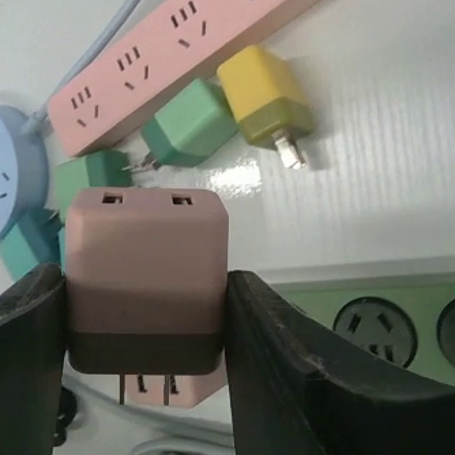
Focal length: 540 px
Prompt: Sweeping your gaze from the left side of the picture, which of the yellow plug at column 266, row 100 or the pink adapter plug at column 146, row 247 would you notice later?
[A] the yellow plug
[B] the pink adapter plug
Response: A

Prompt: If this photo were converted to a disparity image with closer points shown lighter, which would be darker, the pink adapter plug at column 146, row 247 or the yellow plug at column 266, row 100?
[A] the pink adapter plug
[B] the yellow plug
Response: B

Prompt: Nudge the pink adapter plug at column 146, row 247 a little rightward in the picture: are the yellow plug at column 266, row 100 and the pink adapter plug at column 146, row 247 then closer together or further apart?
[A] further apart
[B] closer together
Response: B

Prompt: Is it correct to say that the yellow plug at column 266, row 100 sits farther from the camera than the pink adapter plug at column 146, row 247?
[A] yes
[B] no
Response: A

